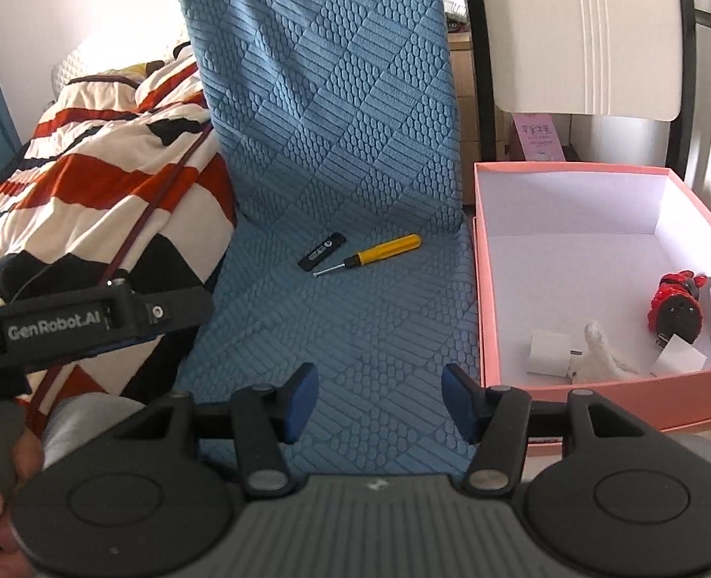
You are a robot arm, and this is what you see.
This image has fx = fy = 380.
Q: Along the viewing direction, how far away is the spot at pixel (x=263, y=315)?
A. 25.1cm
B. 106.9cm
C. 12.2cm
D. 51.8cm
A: D.
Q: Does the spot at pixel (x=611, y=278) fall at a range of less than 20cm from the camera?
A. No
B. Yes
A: A.
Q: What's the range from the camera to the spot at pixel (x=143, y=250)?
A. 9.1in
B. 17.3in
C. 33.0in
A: B.
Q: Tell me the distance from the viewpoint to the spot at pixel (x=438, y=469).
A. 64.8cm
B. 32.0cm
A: B.
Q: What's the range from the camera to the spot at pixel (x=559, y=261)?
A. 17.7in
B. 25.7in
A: A.
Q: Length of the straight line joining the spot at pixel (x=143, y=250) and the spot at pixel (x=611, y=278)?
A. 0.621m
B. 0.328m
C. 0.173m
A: A.
